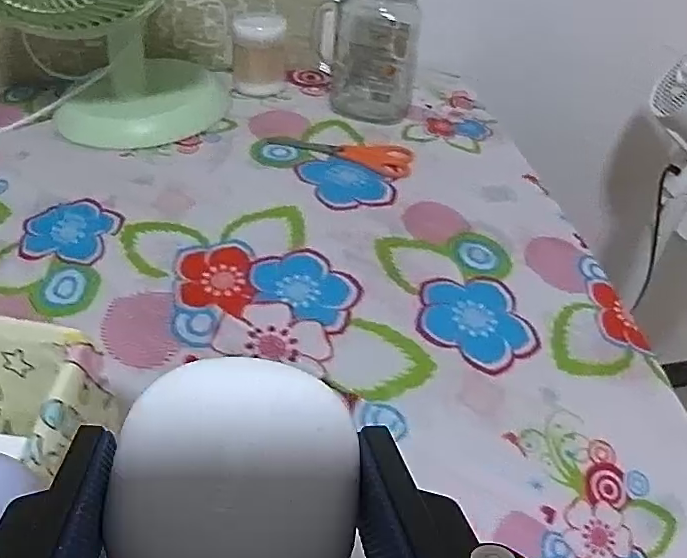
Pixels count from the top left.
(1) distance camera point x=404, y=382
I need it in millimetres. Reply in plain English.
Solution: Looking through the camera, point x=404, y=382 is about 341 millimetres away.
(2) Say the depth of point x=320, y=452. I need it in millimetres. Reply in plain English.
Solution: Point x=320, y=452 sits 107 millimetres from the camera.
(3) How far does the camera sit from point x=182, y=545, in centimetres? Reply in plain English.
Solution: The range from the camera to point x=182, y=545 is 9.5 centimetres.
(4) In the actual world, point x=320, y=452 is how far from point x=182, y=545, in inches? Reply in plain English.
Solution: A straight line from point x=320, y=452 to point x=182, y=545 would be 1.2 inches long.
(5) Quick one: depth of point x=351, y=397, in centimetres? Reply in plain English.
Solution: Point x=351, y=397 appears at a camera distance of 32.8 centimetres.
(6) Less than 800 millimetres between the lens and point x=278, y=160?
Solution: Yes
